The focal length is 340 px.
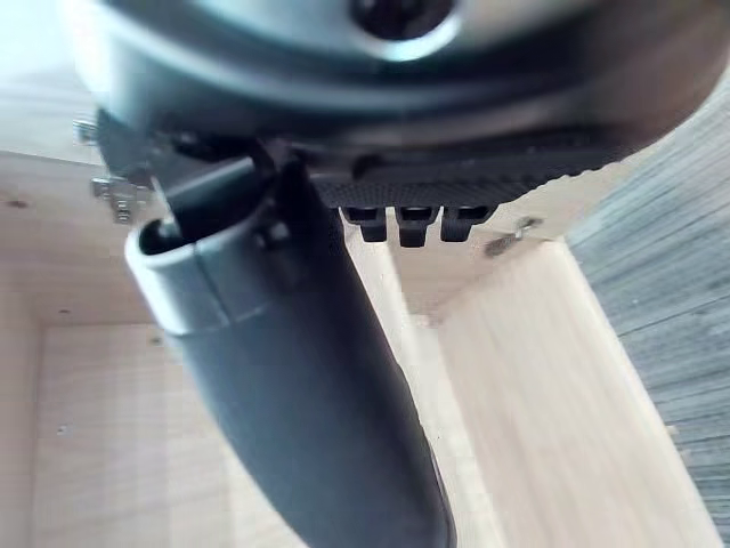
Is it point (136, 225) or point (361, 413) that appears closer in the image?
point (361, 413)

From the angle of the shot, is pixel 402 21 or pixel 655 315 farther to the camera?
pixel 655 315

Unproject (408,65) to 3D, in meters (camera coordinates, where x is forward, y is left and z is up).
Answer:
(0.042, -0.004, 0.026)

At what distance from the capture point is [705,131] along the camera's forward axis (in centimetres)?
52.7

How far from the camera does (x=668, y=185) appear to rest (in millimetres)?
568

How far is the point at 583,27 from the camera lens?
39mm

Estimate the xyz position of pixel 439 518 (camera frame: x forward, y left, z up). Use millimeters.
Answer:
(89, -17, -62)

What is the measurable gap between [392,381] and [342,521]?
3.0 centimetres

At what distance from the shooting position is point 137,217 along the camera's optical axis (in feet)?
1.062

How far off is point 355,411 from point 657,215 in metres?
0.723

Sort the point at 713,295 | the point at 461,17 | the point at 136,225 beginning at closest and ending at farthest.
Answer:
the point at 461,17 → the point at 136,225 → the point at 713,295

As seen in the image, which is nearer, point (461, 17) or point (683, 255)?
point (461, 17)

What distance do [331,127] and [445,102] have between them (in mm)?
16

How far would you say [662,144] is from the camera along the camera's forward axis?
0.576m

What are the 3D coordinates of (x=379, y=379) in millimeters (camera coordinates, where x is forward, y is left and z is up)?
(65, -1, -19)

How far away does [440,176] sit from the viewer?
0.204 feet

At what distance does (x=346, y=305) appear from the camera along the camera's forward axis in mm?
60

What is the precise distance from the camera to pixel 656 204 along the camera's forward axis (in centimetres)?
58.3

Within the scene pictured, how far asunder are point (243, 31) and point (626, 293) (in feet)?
2.437

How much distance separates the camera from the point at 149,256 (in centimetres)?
5.1

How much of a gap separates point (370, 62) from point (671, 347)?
726 millimetres

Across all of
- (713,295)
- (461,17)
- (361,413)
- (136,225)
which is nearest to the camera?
(461,17)
